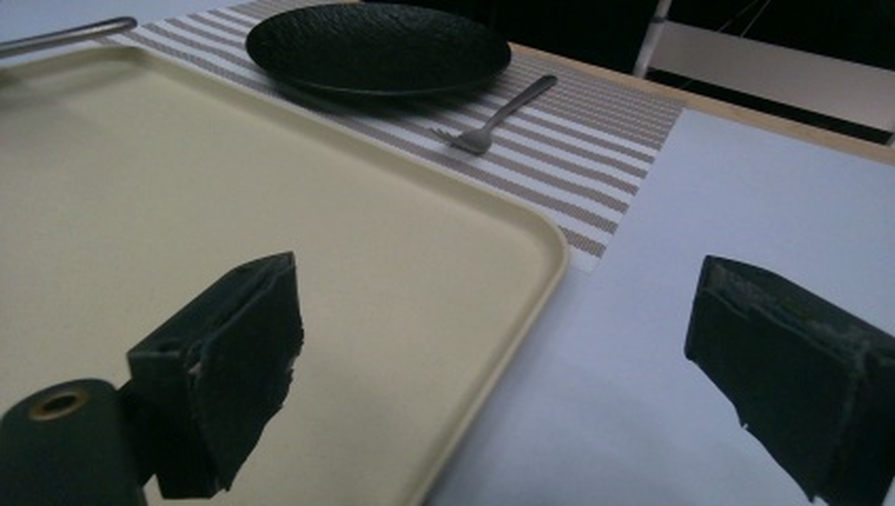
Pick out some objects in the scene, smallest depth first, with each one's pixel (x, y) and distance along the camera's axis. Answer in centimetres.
1. beige tray: [131, 180]; 24.2 cm
2. silver fork: [478, 140]; 29.8 cm
3. striped placemat: [581, 152]; 30.7 cm
4. metal utensil handle: [545, 83]; 37.8 cm
5. black plate: [357, 49]; 38.9 cm

